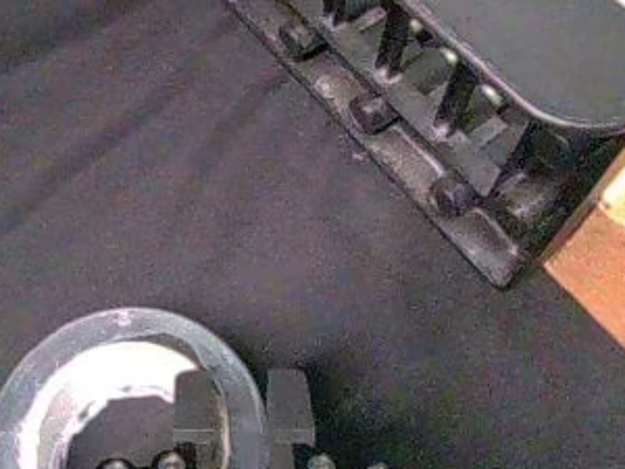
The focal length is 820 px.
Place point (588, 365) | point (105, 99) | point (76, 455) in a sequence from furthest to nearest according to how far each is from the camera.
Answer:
point (105, 99) > point (588, 365) > point (76, 455)

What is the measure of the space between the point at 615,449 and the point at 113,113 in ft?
0.505

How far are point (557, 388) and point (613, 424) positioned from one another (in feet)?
0.045

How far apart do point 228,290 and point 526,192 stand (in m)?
0.076

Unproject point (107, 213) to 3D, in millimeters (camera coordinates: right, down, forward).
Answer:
(-56, -6, 219)

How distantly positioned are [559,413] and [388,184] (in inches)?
2.76

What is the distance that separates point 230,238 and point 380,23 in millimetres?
72

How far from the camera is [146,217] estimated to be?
0.717 feet

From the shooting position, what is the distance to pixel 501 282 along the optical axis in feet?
0.693

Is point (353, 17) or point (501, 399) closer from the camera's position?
point (501, 399)

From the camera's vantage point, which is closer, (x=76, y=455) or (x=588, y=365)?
(x=76, y=455)

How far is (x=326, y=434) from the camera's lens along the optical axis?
0.648 ft

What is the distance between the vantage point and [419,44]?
221 millimetres

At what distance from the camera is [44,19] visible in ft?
0.809

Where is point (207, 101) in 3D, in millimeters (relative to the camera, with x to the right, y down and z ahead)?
(-31, -39, 236)

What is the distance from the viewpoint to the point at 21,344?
202 millimetres

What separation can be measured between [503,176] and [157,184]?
9.1 centimetres

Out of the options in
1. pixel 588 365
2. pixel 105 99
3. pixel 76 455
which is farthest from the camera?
pixel 105 99

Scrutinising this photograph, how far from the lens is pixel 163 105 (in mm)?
234

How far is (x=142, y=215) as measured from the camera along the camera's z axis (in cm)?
21.9

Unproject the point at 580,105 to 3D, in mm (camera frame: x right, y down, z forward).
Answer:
(42, -21, 134)

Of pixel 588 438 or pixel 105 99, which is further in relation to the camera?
pixel 105 99

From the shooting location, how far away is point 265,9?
0.242m
